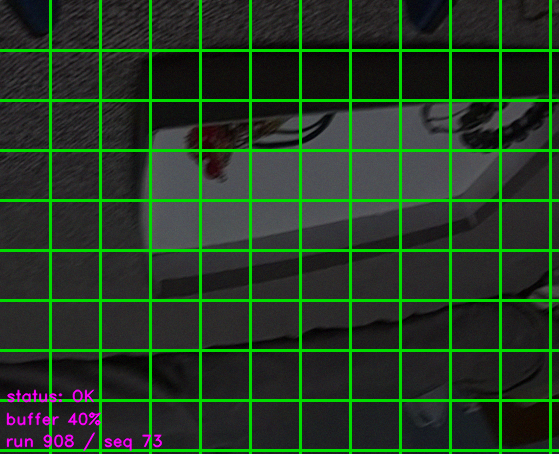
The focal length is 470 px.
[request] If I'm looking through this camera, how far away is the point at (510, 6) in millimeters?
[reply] 198
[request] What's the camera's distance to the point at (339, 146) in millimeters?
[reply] 277
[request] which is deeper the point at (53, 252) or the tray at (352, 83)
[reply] point at (53, 252)
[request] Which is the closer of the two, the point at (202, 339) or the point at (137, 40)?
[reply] point at (137, 40)
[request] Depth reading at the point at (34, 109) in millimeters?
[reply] 175
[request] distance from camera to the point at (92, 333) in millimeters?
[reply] 493
